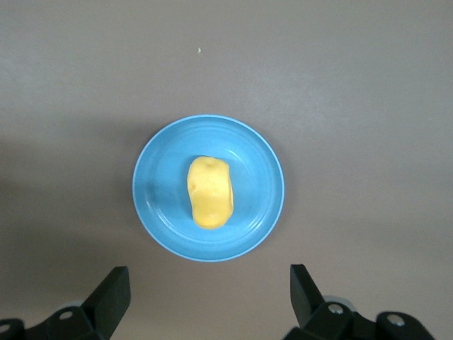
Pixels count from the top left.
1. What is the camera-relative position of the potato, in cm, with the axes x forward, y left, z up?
[31.6, 2.3, -2.5]
